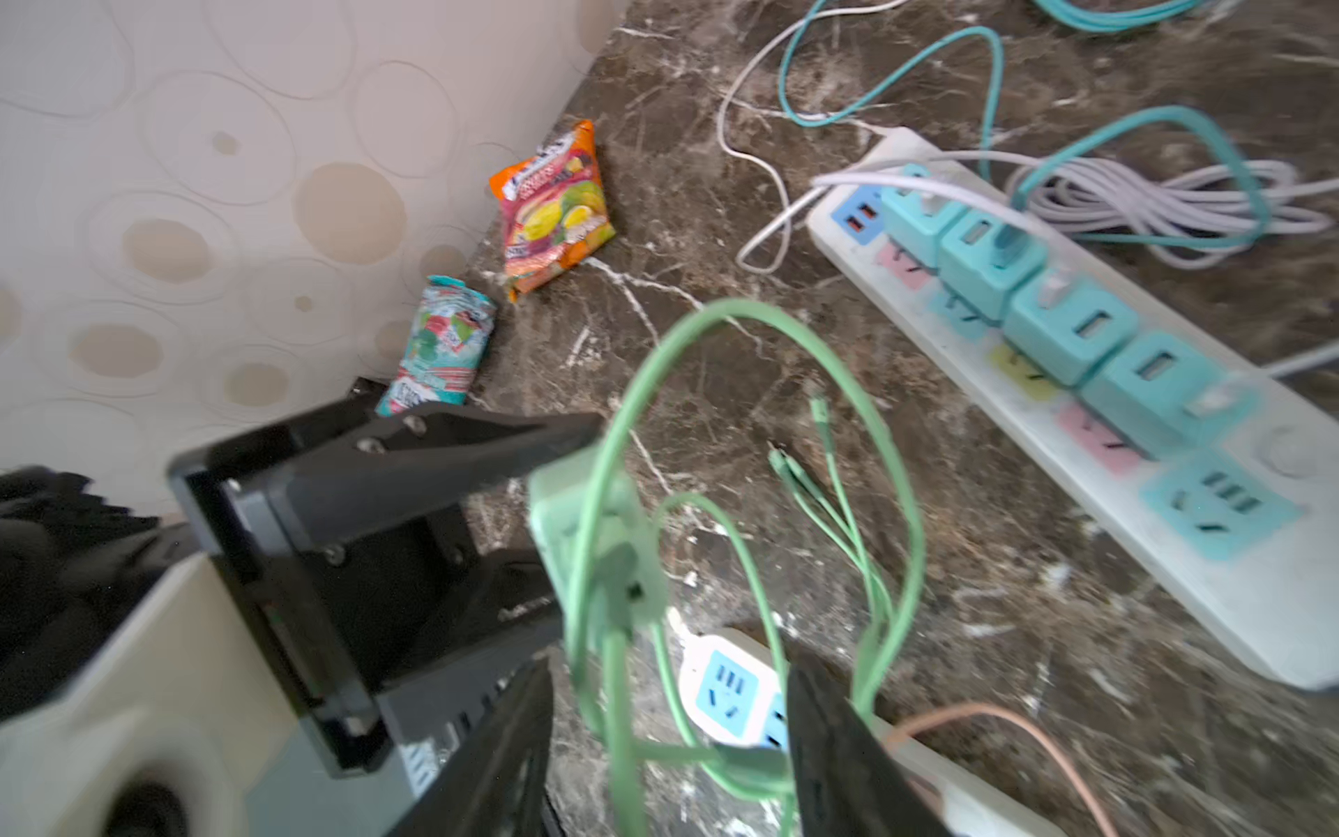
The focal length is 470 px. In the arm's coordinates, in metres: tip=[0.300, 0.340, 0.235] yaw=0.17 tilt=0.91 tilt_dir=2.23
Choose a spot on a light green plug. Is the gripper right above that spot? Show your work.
Light green plug: pixel (630, 585)
Spot straight below the gripper: (856, 606)
Gap right in the picture ≈ -0.017 m
Gap up in the picture ≈ 0.016 m
Picture right, in the arm's axes = (cos(yaw), sin(yaw)) = (cos(0.17), sin(0.17)) = (0.986, 0.169)
Picture up, in the arm's axes = (-sin(yaw), cos(yaw)) = (-0.169, 0.986)
Move = gap right × picture right + gap up × picture up = -0.017 × (0.986, 0.169) + 0.016 × (-0.169, 0.986) = (-0.019, 0.013) m
Target = tip + move = (0.300, 0.340) + (-0.019, 0.013) = (0.281, 0.353) m
Distance to move = √((-0.019)² + 0.013²) = 0.023 m
Lined up (within 0.02 m)? 0.023 ≥ 0.02, so no
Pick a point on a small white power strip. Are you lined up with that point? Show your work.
Small white power strip: pixel (727, 678)
Spot straight below the gripper: (856, 606)
Gap right in the picture ≈ -0.071 m
Gap up in the picture ≈ -0.037 m
Picture right, in the arm's axes = (cos(yaw), sin(yaw)) = (cos(0.17), sin(0.17)) = (0.986, 0.169)
Picture up, in the arm's axes = (-sin(yaw), cos(yaw)) = (-0.169, 0.986)
Move = gap right × picture right + gap up × picture up = -0.071 × (0.986, 0.169) + (-0.037) × (-0.169, 0.986) = (-0.064, -0.048) m
Target = tip + move = (0.300, 0.340) + (-0.064, -0.048) = (0.236, 0.292) m
Distance to move = √((-0.064)² + (-0.048)²) = 0.080 m
Lined up (within 0.02 m)? 0.080 ≥ 0.02, so no
